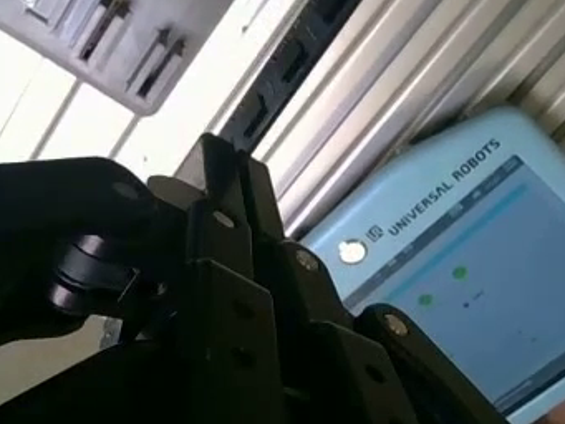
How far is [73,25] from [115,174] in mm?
256

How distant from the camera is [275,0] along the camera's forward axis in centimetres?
35.7

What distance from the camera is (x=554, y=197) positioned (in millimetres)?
400

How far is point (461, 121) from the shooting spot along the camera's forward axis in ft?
1.239

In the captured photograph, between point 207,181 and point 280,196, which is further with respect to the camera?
point 280,196

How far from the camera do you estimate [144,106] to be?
14.45 inches

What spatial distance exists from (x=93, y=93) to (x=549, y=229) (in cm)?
28.1

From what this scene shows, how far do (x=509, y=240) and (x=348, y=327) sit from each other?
1.064 feet

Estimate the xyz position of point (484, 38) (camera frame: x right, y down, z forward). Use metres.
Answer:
(0.113, -0.098, 0.382)

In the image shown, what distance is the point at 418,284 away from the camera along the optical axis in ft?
1.383

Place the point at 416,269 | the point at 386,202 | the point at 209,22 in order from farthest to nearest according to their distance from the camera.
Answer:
the point at 416,269
the point at 386,202
the point at 209,22

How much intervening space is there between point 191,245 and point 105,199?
0.016 meters

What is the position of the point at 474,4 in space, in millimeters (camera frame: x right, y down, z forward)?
(105, -115, 372)

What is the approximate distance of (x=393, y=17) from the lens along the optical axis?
36.9 cm

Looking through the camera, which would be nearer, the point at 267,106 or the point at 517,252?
the point at 267,106

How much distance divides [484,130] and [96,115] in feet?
0.719

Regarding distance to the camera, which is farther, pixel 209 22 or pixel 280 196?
pixel 280 196

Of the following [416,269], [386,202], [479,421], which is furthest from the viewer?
[416,269]

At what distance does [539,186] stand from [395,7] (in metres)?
0.132

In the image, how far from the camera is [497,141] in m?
0.376

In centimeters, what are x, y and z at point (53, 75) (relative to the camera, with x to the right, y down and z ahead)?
(-13.1, -7.8, 36.1)

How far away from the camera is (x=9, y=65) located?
356 mm

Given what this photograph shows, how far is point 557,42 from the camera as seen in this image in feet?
1.278
